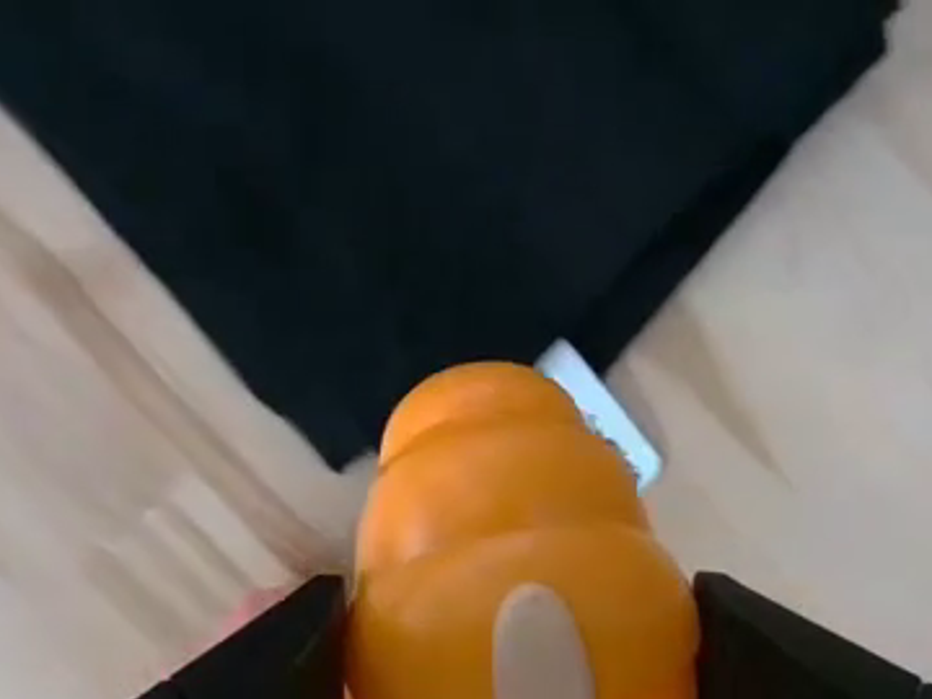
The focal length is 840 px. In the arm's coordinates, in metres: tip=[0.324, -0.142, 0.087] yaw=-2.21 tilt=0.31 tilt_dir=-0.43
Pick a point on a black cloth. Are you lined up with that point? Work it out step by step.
Black cloth: at (418, 182)
Where the gripper would land: (533, 619)
Offset right in the image ≈ -0.025 m
Offset up in the image ≈ 0.085 m
Image right, in the arm's axes = (cos(yaw), sin(yaw)) = (cos(-2.21), sin(-2.21)) = (-0.597, -0.803)
Image up, in the arm's axes = (-sin(yaw), cos(yaw)) = (0.803, -0.597)
Move = offset right · image right + offset up · image up = -0.025 · (-0.597, -0.803) + 0.085 · (0.803, -0.597) = (0.083, -0.031) m
New position = tip + move = (0.324, -0.142) + (0.083, -0.031) = (0.407, -0.173) m
Length of the move = √(0.083² + (-0.031)²) = 0.089 m
Lined up (within 0.02 m)? 0.089 ≥ 0.02, so no
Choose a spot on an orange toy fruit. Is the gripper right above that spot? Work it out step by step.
Orange toy fruit: at (521, 635)
Where the gripper would land: (533, 619)
Offset right in the image ≈ -0.002 m
Offset up in the image ≈ 0.003 m
Image right, in the arm's axes = (cos(yaw), sin(yaw)) = (cos(-2.21), sin(-2.21)) = (-0.597, -0.803)
Image up, in the arm's axes = (-sin(yaw), cos(yaw)) = (0.803, -0.597)
Move = offset right · image right + offset up · image up = -0.002 · (-0.597, -0.803) + 0.003 · (0.803, -0.597) = (0.004, 0.000) m
New position = tip + move = (0.324, -0.142) + (0.004, 0.000) = (0.328, -0.142) m
Length of the move = √(0.004² + 0.000²) = 0.004 m
Lined up (within 0.02 m)? 0.004 < 0.02, so yes
